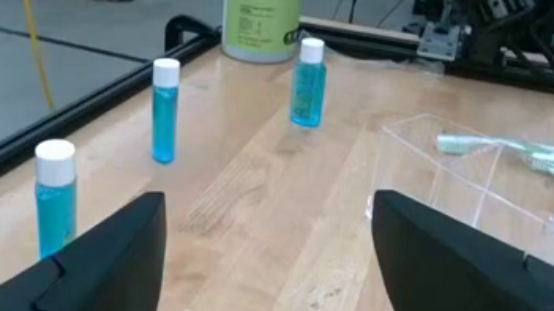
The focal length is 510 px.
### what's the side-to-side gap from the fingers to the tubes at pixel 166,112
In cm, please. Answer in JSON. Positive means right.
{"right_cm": -5.8}

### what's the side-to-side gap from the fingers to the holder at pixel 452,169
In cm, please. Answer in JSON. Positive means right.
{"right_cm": 21.1}

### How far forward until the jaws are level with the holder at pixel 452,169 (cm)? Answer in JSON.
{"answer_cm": 34.5}

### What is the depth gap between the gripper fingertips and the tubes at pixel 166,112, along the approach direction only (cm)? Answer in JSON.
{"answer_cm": 33.3}

